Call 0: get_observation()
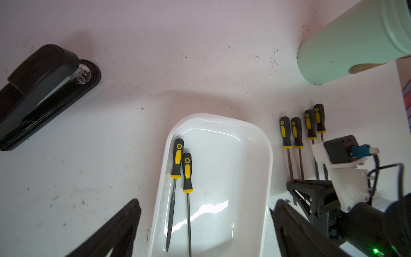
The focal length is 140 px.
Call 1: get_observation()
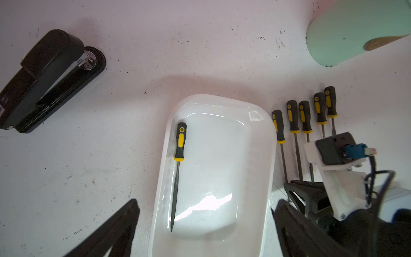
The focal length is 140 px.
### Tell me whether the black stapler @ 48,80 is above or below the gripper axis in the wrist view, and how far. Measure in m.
In the eye-in-hand camera, the up/down gap between the gripper's aim and the black stapler @ 48,80 is 0.054 m up.

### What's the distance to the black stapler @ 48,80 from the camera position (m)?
The z-distance from the camera to the black stapler @ 48,80 is 0.187 m.

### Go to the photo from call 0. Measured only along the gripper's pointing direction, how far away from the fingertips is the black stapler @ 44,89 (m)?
Moving straight along its axis, the tool tip reaches the level of the black stapler @ 44,89 after 0.113 m.

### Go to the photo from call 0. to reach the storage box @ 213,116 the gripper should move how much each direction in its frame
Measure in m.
The end effector reaches the storage box @ 213,116 with its fingertips after moving 0.011 m to the right, 0.007 m up and 0.128 m forward.

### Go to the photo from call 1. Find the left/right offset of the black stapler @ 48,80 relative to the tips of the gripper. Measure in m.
The off-center distance of the black stapler @ 48,80 from the gripper centerline is 0.206 m to the left.

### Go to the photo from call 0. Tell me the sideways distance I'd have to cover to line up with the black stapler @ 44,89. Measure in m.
The lateral shift required before the jaws line up with the black stapler @ 44,89 is 0.197 m to the left.

